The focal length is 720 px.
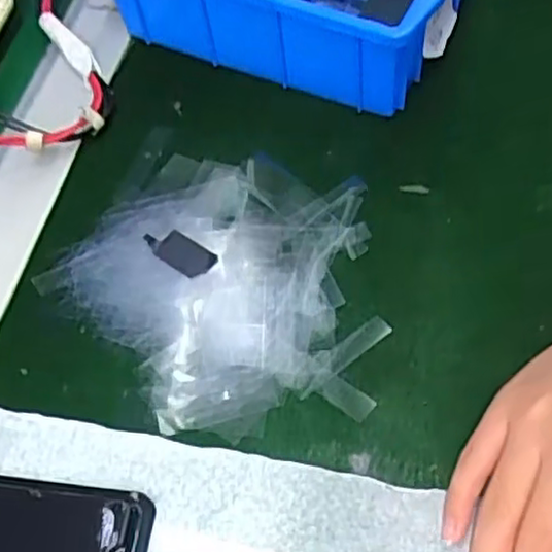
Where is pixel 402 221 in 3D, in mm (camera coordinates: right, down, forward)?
(67, -27, 380)

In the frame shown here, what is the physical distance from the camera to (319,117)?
42.8cm

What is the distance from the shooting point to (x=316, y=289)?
0.364m

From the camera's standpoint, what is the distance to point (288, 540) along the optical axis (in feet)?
0.981

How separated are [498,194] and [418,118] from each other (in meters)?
0.064

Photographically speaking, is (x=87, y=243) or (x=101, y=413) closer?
(x=101, y=413)

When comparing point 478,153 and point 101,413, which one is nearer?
point 101,413

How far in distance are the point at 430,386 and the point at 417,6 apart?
187 mm

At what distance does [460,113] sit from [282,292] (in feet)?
0.486

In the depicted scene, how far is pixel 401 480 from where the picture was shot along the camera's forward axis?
307 mm

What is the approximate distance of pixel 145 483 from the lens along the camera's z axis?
32.0cm

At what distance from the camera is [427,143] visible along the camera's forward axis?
40.0cm

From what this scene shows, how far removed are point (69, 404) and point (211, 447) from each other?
7.4 cm

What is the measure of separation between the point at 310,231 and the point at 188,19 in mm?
144

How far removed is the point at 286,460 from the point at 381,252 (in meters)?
0.120

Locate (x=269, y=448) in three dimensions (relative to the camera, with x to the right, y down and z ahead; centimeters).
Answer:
(-0.3, 7.9, 32.2)

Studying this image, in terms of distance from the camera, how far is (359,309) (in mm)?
354

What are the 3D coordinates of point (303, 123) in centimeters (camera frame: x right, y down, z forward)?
(1.7, -8.6, 42.7)

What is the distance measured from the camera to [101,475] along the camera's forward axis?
12.80 inches

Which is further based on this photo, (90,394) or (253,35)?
(253,35)

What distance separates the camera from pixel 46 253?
0.391m
